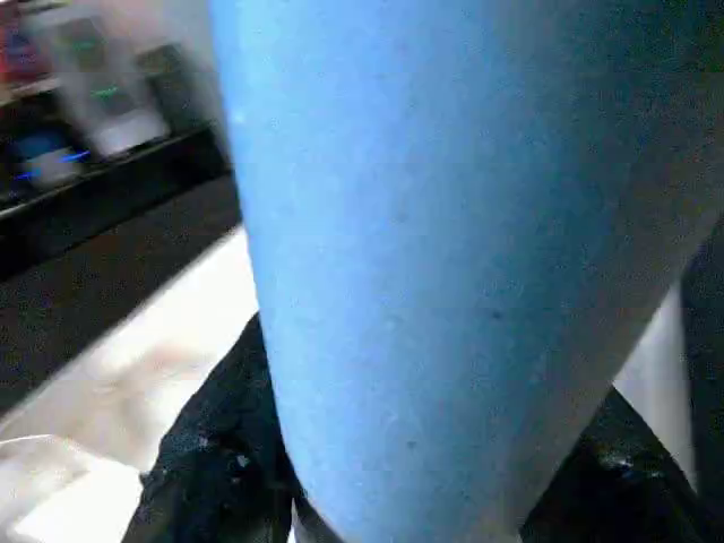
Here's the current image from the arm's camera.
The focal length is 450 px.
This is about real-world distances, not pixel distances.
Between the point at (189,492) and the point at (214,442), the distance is 0.7 cm.
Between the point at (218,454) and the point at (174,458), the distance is 0.6 cm.
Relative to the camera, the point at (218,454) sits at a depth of 6.4 cm.
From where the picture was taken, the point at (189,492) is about 5.9 cm away.
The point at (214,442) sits 6.4 cm from the camera.
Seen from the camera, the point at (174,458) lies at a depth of 6.2 cm.
